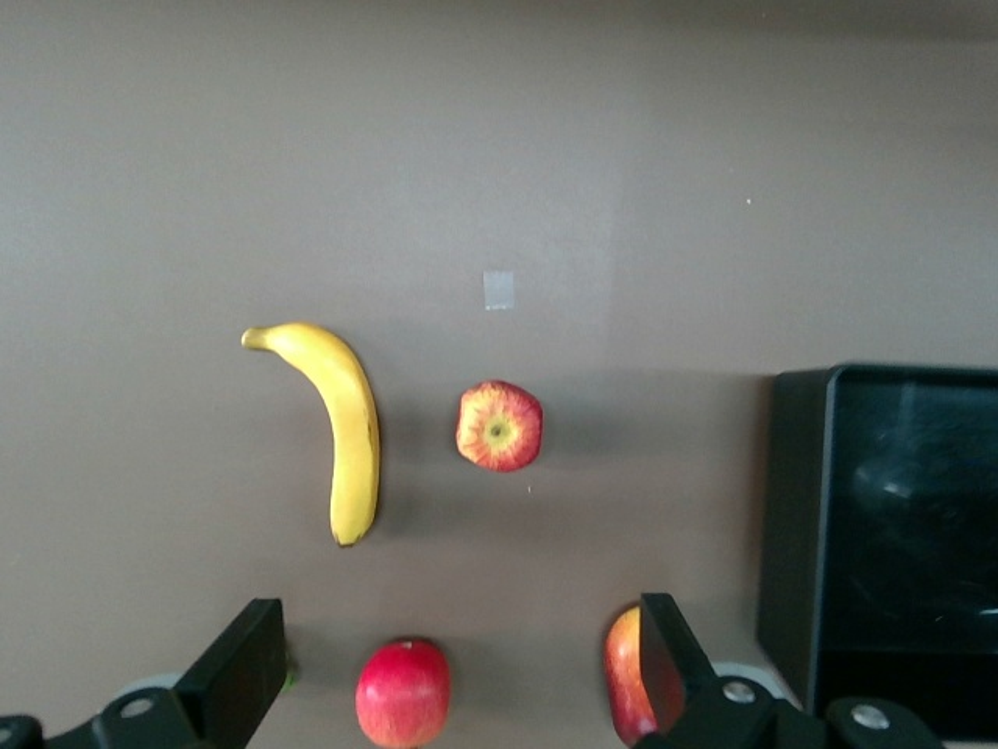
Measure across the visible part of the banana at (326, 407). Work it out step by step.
Real size ≈ 16.5 cm
Endpoints: (286, 323), (375, 510)
Apparent size = sqrt((375 - 286)^2 + (510 - 323)^2) = 207 px
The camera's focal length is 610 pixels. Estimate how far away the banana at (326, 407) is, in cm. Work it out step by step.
Depth = focal length * real size / apparent size = 610 * 16.5 / 207 = 48.6 cm
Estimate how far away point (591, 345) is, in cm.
49.8
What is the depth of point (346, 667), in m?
0.522
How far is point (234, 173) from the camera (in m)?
0.477
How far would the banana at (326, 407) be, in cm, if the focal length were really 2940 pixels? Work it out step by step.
Depth = focal length * real size / apparent size = 2940 * 16.5 / 207 = 234.3 cm
